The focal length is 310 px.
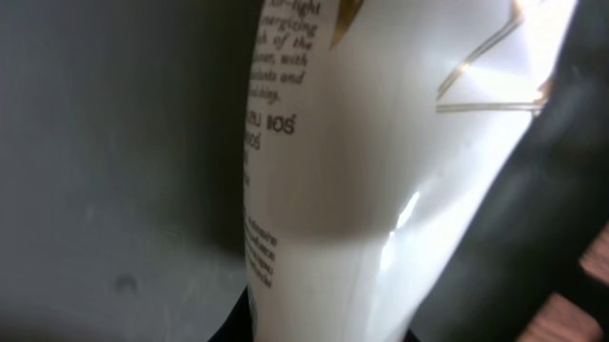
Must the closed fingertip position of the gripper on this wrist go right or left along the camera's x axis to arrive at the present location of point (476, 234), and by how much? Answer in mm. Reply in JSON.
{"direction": "right", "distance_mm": 77}

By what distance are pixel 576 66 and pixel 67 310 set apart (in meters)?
0.192

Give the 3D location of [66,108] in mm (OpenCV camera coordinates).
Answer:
(-70, -18, 89)

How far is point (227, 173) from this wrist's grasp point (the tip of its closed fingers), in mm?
41

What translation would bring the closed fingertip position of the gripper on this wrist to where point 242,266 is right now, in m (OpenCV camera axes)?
(-0.021, -0.001, 0.011)

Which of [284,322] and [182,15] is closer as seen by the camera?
[284,322]

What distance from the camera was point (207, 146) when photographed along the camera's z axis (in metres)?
0.095

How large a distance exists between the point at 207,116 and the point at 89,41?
37 mm

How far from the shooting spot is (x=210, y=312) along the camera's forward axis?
109 millimetres

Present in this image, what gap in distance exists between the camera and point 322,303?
0.061 meters

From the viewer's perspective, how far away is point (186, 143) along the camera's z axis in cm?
9.5

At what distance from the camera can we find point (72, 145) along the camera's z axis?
0.092 meters

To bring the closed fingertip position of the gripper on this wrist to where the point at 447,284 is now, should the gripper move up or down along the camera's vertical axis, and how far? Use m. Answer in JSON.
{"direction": "down", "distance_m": 0.018}

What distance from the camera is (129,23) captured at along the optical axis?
85 millimetres

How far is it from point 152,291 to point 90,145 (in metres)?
0.052

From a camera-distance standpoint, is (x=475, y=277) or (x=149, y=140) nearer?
(x=149, y=140)

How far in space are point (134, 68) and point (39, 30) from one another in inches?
1.00

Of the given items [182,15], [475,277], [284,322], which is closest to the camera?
[284,322]

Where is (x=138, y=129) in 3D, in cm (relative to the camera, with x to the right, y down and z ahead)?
(-5.0, -1.3, 9.2)

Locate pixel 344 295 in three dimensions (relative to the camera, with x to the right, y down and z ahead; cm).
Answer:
(0.8, 2.4, 6.1)

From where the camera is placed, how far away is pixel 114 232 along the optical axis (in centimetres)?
9.9

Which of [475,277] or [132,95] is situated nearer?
[132,95]

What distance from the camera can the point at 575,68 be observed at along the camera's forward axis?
0.104 meters

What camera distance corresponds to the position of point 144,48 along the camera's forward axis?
0.285 feet

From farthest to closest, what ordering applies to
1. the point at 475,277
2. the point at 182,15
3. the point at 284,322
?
1. the point at 475,277
2. the point at 182,15
3. the point at 284,322
